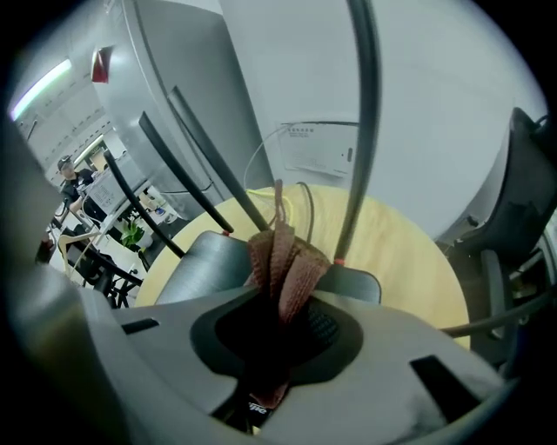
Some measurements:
The distance between the lens and the folded cloth at (284, 265) is 9 centimeters.
The distance between the lens and the antennas at (367, 130) is 5 centimeters.
The distance between the lens and point (348, 317) is 5 centimeters.
